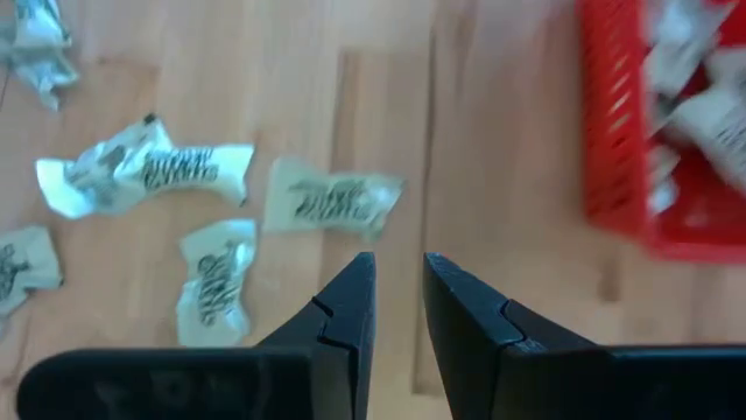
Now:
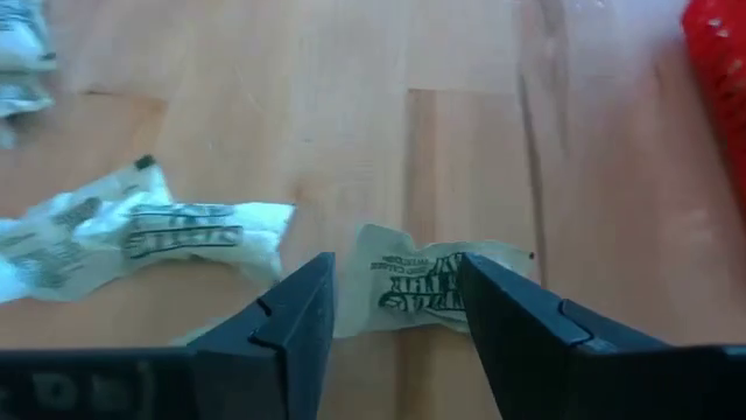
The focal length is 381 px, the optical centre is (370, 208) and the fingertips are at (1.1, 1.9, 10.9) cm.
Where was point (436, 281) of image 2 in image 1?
[334, 198]
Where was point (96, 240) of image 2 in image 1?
[126, 177]
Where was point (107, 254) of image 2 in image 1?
[136, 187]
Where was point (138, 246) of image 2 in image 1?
[152, 181]
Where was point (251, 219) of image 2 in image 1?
[225, 160]
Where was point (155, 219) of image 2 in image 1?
[161, 164]
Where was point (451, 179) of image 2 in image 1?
[367, 126]
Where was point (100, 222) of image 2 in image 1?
[127, 165]
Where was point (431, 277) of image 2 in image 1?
[331, 195]
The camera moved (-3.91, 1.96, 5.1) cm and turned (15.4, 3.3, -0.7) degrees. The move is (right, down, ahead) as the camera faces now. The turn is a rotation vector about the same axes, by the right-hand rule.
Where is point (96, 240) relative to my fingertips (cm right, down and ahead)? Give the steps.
In image 1: (126, 177)
Lens distortion: small
Without the rotation = (126, 177) rotated by (-15.4, -3.3, 0.7) degrees = (90, 278)
Shift in y = 278 - 240 = 38 px
Pixels from centre = 278 - 208 = 70 px
Depth = (focal length * move down - pixels from centre * move ahead) / shift = (381 * 1.96 - 70 * 5.1) / 38 = (746.76 - 357) / 38 = 389.76 / 38 = 10.3 cm
Right of the camera = (x - centre x) * depth / focal length = (96 - 370) * 10.3 / 381 = -7.4 cm
Down from the camera = (y - centre y) * depth / focal length = (240 - 208) * 10.3 / 381 = 0.9 cm
From the fingertips = (right, down, depth) - fingertips = (-7.4, 0.9, 10.3) - (1.1, 1.9, 10.9) = (-8.5, -1.0, -0.6) cm
Would closing now pinch that exact spot? no
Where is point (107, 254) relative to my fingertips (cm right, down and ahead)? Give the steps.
In image 1: (136, 187)
Lens distortion: small
Without the rotation = (136, 187) rotated by (-15.4, -3.3, 0.7) degrees = (99, 289)
Shift in y = 289 - 254 = 35 px
Pixels from centre = 289 - 208 = 81 px
Depth = (focal length * move down - pixels from centre * move ahead) / shift = (381 * 1.96 - 81 * 5.1) / 35 = (746.76 - 413.1) / 35 = 333.66 / 35 = 9.5 cm
Right of the camera = (x - centre x) * depth / focal length = (107 - 370) * 9.5 / 381 = -6.6 cm
Down from the camera = (y - centre y) * depth / focal length = (254 - 208) * 9.5 / 381 = 1.1 cm
From the fingertips = (right, down, depth) - fingertips = (-6.6, 1.1, 9.5) - (1.1, 1.9, 10.9) = (-7.7, -0.8, -1.4) cm
Would closing now pinch that exact spot? no
